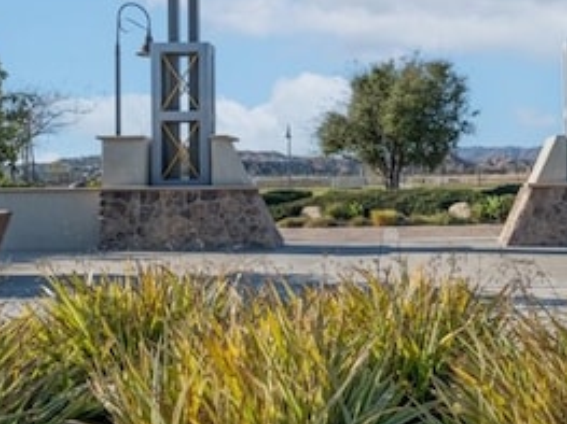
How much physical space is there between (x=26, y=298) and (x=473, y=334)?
19.8 feet

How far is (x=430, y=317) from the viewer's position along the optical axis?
3.61m

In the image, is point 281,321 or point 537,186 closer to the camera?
point 281,321

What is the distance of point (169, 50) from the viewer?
13.6m

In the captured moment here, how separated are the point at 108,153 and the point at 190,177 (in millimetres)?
1296

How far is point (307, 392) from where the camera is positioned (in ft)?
9.23

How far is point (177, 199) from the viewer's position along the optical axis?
13352 millimetres

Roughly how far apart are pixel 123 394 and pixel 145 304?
1.40m

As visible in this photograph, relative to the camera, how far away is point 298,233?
666 inches

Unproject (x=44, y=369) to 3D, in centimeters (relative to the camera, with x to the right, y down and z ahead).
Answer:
(-99, 66, 373)

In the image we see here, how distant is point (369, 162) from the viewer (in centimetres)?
2940

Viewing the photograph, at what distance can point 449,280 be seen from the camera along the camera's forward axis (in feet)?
13.3

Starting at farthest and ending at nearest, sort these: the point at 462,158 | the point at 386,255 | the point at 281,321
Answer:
the point at 462,158
the point at 386,255
the point at 281,321

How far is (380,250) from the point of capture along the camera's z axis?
1231cm

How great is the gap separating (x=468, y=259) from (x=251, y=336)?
25.1 feet

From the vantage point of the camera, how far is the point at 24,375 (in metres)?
3.37

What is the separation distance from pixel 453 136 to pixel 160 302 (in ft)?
83.9

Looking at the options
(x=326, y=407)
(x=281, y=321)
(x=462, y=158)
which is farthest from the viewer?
(x=462, y=158)

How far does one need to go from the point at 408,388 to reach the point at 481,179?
37.6 m

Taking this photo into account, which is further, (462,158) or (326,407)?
(462,158)

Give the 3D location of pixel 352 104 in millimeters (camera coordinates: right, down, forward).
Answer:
(2453, -3773, 29336)

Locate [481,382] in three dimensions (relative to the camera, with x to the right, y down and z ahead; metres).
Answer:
(0.70, 0.60, 2.91)

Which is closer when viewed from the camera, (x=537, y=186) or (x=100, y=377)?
(x=100, y=377)
